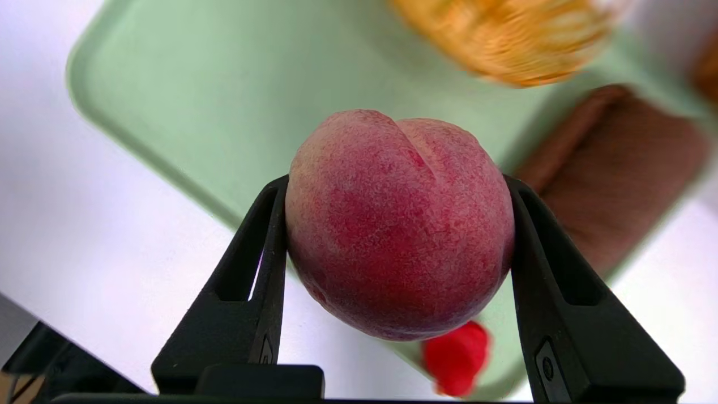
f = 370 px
What's the depth to the spot at pixel column 4, row 171? Answer in m.
Answer:
About 0.254 m.
What's the depth to the spot at pixel column 601, row 232? Answer in m.
Answer:
About 0.207 m.
What's the distance from my viewpoint to the spot at pixel column 361, row 223? Answer in m.
Answer:
Maybe 0.087 m.
Camera distance of the spot at pixel column 125, row 161? Answer in m.
Answer:
0.256 m, roughly.
How far off is the spot at pixel column 363, row 205 from the spot at pixel column 4, row 171? Answer in m.
Answer:
It comes to 0.298 m.
From the viewpoint of this shot, is the spot at pixel column 83, row 249 under 0.1 m away?
Answer:
Nope.
Report the depth value at the spot at pixel column 275, row 277. Answer in m.
Answer:
Approximately 0.092 m.
i need the depth for the spot at pixel column 363, row 205
Answer in m.
Answer:
0.088 m.
